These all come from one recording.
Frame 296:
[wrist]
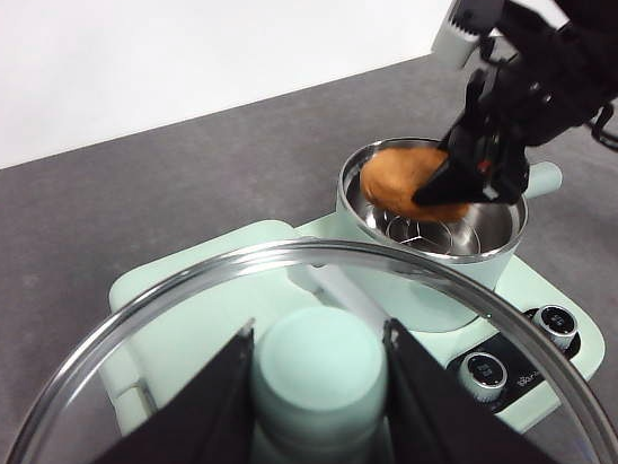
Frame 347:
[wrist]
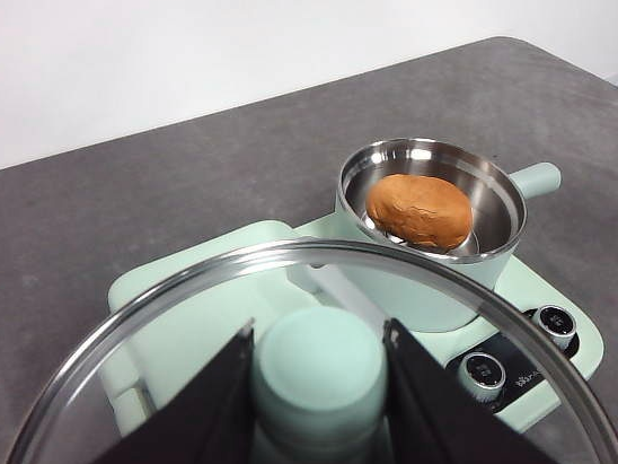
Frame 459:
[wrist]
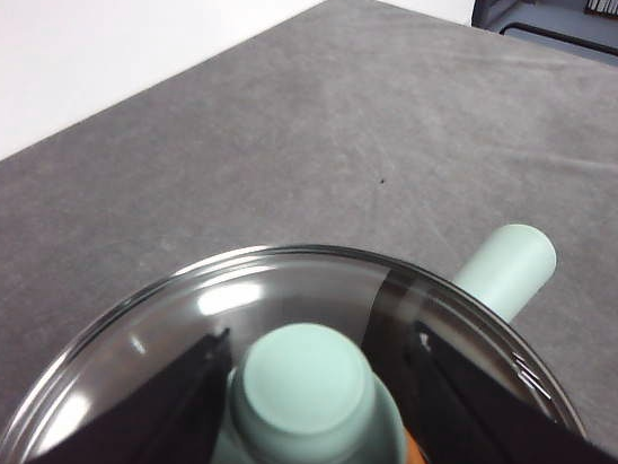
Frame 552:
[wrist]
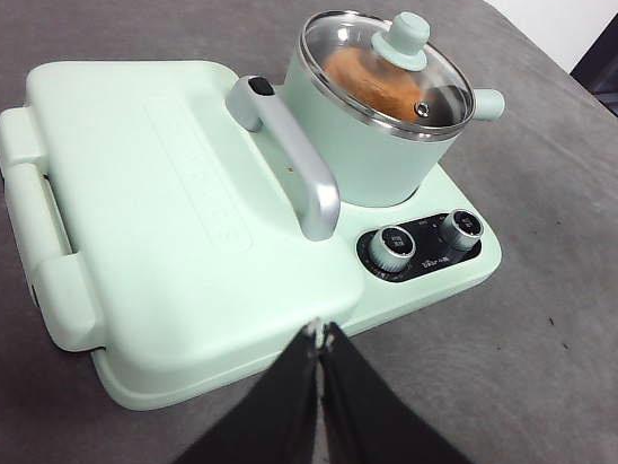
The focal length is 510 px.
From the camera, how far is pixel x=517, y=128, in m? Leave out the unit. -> 0.742
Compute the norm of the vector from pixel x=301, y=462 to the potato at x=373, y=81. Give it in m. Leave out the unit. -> 0.365
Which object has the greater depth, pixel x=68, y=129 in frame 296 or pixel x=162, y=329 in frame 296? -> pixel x=68, y=129 in frame 296
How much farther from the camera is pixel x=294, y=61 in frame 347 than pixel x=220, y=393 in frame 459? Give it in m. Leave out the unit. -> 0.676
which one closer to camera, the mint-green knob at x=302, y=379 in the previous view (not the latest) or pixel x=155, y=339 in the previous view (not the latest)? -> mint-green knob at x=302, y=379 in the previous view (not the latest)
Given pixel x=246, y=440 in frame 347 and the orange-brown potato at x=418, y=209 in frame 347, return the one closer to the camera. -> pixel x=246, y=440 in frame 347
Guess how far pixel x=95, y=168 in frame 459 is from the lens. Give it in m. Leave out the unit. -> 0.457
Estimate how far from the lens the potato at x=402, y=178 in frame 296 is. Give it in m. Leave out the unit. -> 0.426
